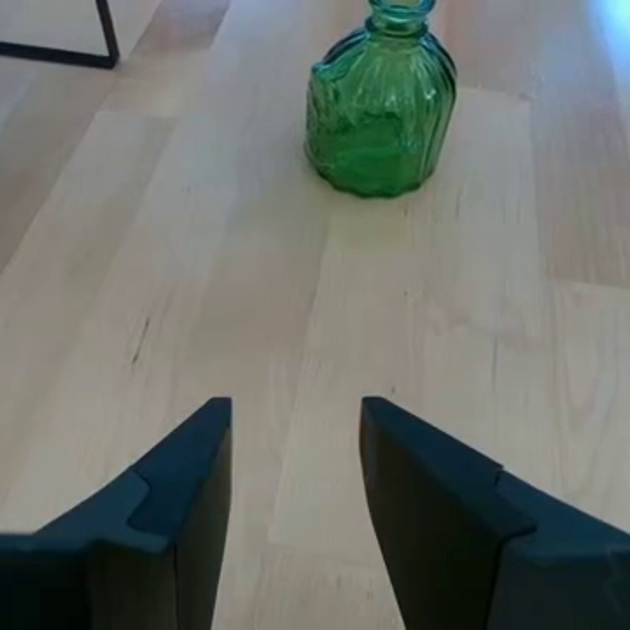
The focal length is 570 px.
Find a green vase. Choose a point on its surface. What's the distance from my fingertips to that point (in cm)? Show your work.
Where the fingertips would meet: pixel (293, 419), depth ≈ 11.0 cm
Green vase: pixel (382, 90), depth ≈ 23.8 cm
Forward = object depth − fingertip depth = 23.8 − 11.0 = 12.8 cm
Right of the fingertips ≈ 4.9 cm
Down from the fingertips ≈ -11.7 cm
Straight-line distance = √(forward² + right² + down²) = √(12.8² + 4.9² + (-11.7)²) = 18.0 cm
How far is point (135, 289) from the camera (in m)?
0.246
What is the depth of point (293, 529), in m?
0.190
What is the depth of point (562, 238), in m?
0.255
